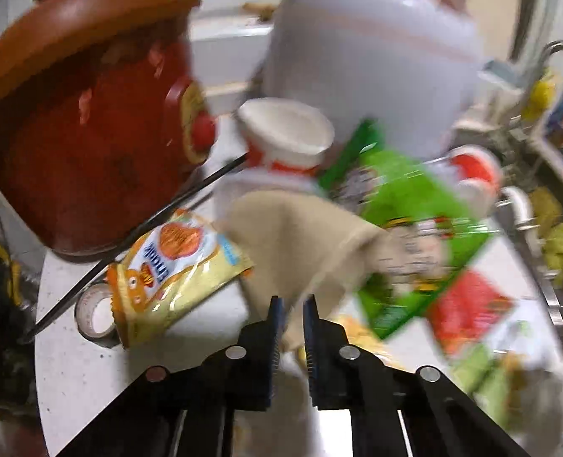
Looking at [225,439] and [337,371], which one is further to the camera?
[337,371]

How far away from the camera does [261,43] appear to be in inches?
11.19

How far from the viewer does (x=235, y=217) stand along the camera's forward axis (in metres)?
0.16

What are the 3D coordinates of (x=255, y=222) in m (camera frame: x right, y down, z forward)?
(-0.016, -0.003, 0.155)

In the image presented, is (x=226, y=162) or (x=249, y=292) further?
(x=226, y=162)

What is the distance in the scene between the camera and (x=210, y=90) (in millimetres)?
310

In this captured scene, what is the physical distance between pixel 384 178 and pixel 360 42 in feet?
0.33

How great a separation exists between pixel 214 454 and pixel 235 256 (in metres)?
0.13

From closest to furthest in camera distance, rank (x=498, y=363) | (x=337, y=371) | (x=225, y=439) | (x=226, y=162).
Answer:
(x=225, y=439) → (x=337, y=371) → (x=498, y=363) → (x=226, y=162)

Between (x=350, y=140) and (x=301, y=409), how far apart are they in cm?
19.4

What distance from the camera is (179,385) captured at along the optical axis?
0.06 meters

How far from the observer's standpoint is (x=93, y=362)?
0.14 m

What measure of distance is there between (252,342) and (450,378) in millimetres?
171

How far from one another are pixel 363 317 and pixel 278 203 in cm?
10.4

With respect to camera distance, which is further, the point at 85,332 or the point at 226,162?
the point at 226,162

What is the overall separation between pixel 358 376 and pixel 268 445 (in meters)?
0.11

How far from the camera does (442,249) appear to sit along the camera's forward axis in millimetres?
140

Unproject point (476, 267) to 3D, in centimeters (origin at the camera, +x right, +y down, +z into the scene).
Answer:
(20.0, 3.8, 20.8)

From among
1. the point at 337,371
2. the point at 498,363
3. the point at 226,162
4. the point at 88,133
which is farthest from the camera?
the point at 226,162

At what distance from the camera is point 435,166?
0.674 ft

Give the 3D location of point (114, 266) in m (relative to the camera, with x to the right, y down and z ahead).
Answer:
(-0.125, 0.026, 0.162)

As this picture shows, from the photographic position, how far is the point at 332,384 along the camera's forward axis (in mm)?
65

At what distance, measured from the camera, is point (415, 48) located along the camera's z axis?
130 mm
